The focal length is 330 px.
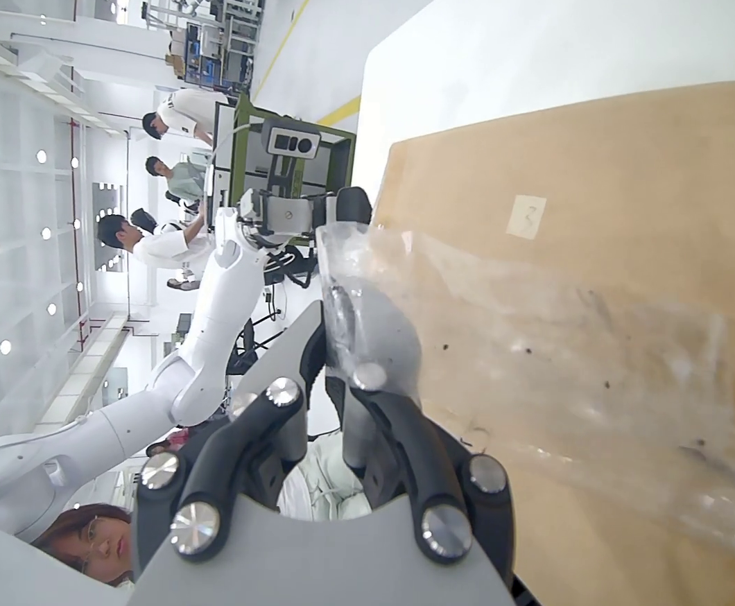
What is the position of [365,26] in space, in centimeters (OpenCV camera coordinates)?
(-1.6, -181.6, 209.0)

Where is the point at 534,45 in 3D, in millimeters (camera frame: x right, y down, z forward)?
(180, -277, 351)

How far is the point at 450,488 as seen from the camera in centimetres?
6.3

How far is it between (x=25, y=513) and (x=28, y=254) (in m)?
6.542

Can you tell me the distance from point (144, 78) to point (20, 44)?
167.6cm

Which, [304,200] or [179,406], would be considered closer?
[304,200]

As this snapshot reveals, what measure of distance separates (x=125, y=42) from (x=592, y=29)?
7.088 m

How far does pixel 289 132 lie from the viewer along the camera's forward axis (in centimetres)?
37.2

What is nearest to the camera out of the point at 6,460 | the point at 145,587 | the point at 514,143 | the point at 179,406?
the point at 145,587

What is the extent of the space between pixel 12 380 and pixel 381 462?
21.818 feet

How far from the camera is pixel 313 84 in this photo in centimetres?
285.5

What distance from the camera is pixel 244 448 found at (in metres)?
0.069

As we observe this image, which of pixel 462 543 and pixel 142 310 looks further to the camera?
pixel 142 310

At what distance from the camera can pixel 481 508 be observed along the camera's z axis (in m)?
0.063

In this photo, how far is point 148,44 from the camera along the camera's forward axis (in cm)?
475.5

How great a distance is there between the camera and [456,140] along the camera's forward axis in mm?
220

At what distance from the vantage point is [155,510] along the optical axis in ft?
0.189

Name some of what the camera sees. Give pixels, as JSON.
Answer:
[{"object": "box", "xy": [596, 177]}]
